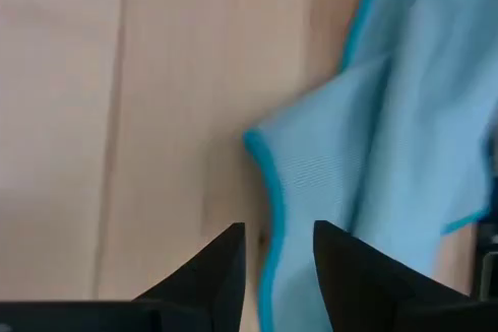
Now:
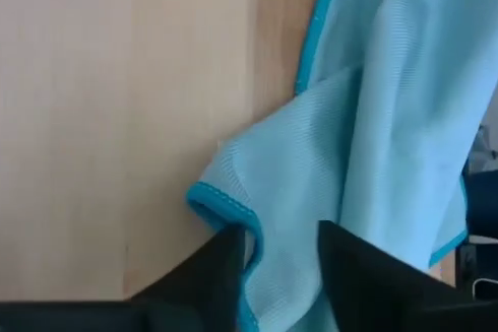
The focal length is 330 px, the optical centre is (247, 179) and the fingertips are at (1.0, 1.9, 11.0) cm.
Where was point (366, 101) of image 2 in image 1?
[393, 83]
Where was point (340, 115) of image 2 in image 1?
[372, 94]
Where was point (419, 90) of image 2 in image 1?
[441, 75]
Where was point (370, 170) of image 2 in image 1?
[392, 140]
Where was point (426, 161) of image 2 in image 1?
[443, 134]
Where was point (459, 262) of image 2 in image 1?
[478, 237]
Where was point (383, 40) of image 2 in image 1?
[414, 34]
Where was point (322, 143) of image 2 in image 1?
[354, 115]
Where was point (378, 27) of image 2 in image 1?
[409, 24]
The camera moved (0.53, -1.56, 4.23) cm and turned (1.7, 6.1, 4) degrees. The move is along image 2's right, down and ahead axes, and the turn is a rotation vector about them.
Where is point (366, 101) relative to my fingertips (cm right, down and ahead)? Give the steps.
Match in image 1: (393, 83)
Lens distortion: small, but the parallax is too slight for a reliable depth
Estimated depth ≈ 15.4 cm
Right of the camera = (x − centre x) × depth / focal length = (366 − 247) × 15.4 / 330 = 5.6 cm
Down from the camera = (y − centre y) × depth / focal length = (101 − 179) × 15.4 / 330 = -3.6 cm
Offset = (right, down, depth) − fingertips = (5.6, -3.6, 15.4) − (1.0, 1.9, 11.0) = (4.6, -5.5, 4.4) cm
Is that point where the fingertips would close? no
